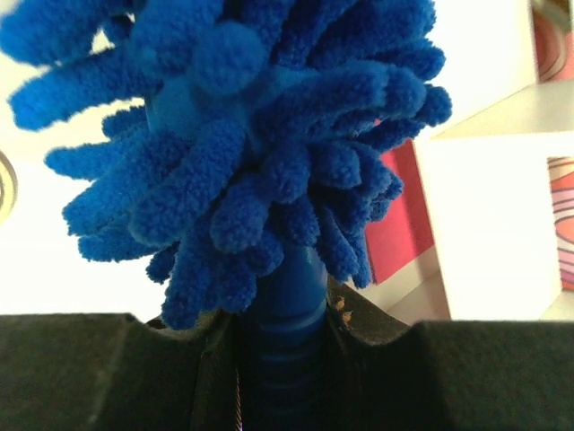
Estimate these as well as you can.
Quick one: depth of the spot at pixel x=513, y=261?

279 mm

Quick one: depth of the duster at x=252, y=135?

68 mm

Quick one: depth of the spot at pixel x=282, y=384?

93 mm

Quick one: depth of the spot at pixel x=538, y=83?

272 mm

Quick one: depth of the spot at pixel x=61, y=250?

324 mm

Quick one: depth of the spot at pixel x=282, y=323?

88 mm

